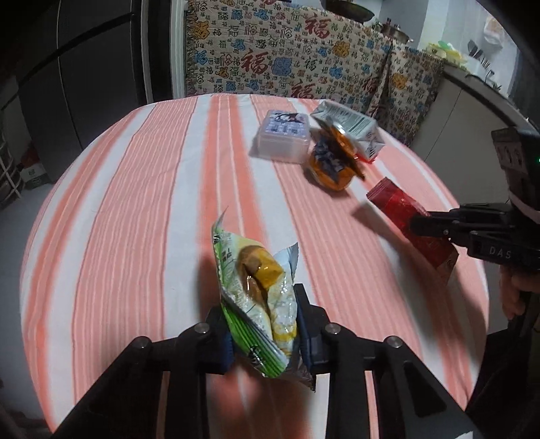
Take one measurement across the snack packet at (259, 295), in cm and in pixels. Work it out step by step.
Actual span ≈ 3.3 cm
Edges: (221, 296), (295, 295)
Span in the image = √((295 - 221)² + (296 - 295)²) = 74 px
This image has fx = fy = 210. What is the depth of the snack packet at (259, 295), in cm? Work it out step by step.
Depth = focal length × actual span / span in the image = 210 × 3.3 / 74 = 9.4 cm
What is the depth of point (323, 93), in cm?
80.0
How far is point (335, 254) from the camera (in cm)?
15.6
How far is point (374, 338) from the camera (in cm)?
11.8
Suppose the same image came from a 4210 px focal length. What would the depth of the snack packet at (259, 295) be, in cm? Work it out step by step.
Depth = focal length × actual span / span in the image = 4210 × 3.3 / 74 = 187.7 cm
